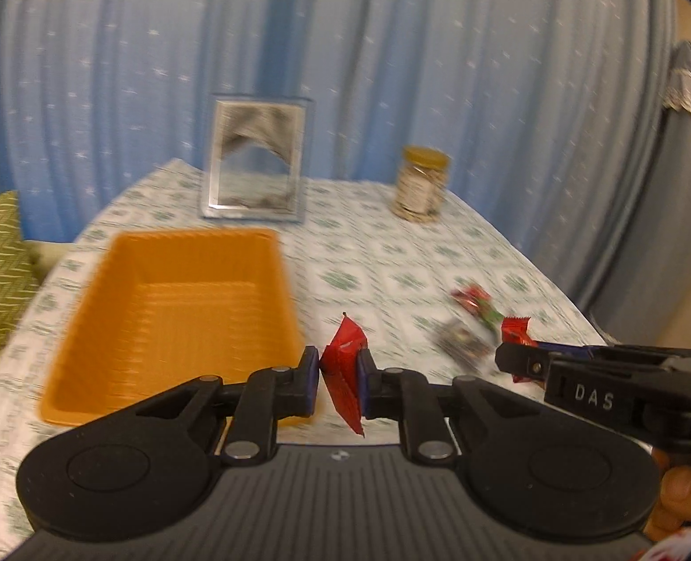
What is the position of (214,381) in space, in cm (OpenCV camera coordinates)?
(-4.0, 3.1, 9.2)

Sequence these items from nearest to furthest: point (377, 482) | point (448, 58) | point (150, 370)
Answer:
1. point (377, 482)
2. point (150, 370)
3. point (448, 58)

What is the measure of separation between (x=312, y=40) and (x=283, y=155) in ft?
1.143

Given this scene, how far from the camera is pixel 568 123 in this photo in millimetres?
852

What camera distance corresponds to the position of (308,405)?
0.095 m

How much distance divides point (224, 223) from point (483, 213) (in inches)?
34.01

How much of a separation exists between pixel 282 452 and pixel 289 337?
0.665 feet

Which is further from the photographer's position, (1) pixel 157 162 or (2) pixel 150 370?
(1) pixel 157 162

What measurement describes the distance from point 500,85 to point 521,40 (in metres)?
0.179

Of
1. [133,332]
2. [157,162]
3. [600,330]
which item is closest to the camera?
[133,332]

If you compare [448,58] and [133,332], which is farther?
[448,58]

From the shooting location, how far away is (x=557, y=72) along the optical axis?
2.273 feet

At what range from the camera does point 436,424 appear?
0.070 meters

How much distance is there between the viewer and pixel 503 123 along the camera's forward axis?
2.820ft

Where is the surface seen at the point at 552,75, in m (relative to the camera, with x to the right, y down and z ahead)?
(0.633, -0.618, 0.711)

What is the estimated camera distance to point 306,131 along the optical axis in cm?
51.2

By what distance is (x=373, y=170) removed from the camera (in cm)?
88.0

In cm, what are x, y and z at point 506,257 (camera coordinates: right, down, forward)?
(30.4, -4.3, 57.1)

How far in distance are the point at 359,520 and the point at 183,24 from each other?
2.969 feet

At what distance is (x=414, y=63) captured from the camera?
723mm

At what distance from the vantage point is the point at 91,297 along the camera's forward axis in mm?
249

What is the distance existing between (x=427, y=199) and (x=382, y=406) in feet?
1.895
